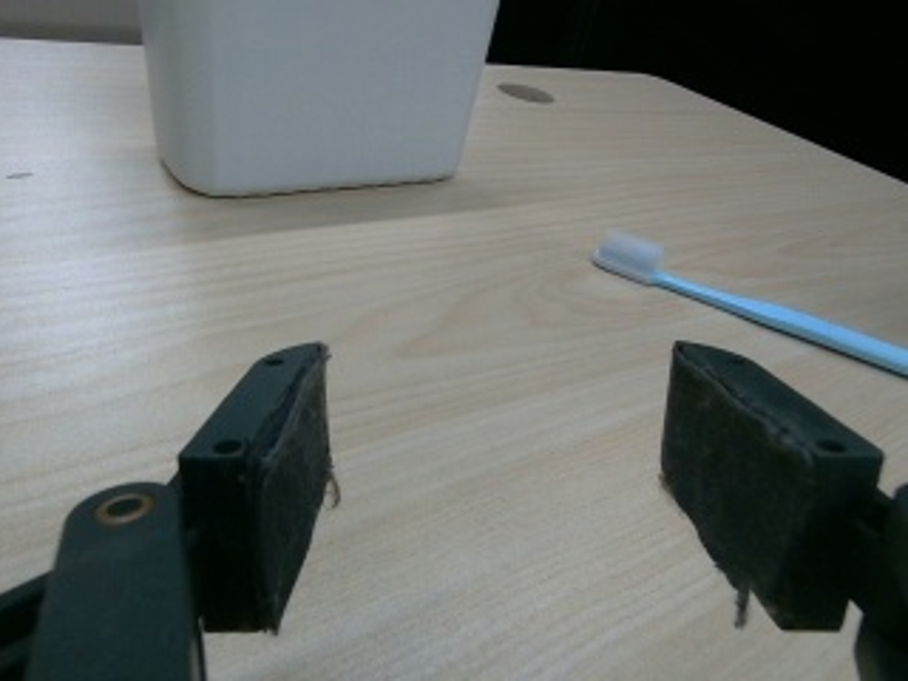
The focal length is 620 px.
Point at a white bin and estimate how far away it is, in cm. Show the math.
Location: (316, 92)
Opposite edges: (151, 97), (472, 97)
Apparent size = 472 − 151 = 321 px
True size ≈ 14.0 cm
Distance = focal length × true size ÷ apparent size = 620 × 14.0 ÷ 321 = 27.0 cm
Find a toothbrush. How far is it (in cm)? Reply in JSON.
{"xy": [625, 253], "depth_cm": 27.5}
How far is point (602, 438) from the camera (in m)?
0.188
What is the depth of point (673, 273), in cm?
29.0
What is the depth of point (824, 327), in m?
0.261
